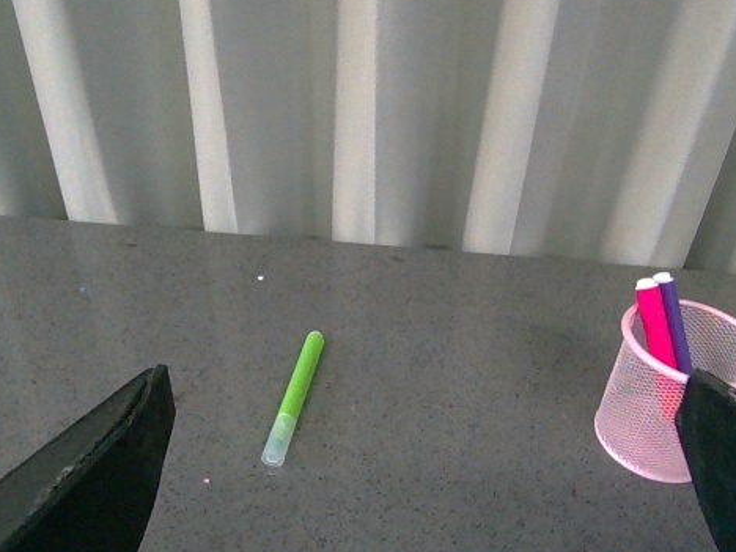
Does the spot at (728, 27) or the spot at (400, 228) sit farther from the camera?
spot at (400, 228)
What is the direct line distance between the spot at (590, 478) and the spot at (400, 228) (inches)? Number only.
13.2
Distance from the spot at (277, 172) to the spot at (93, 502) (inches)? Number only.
24.5
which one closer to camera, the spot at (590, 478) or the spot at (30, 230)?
spot at (590, 478)
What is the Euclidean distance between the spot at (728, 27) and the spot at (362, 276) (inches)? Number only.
15.5
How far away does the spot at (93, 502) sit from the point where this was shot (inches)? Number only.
3.0
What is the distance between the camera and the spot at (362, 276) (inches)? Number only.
25.0
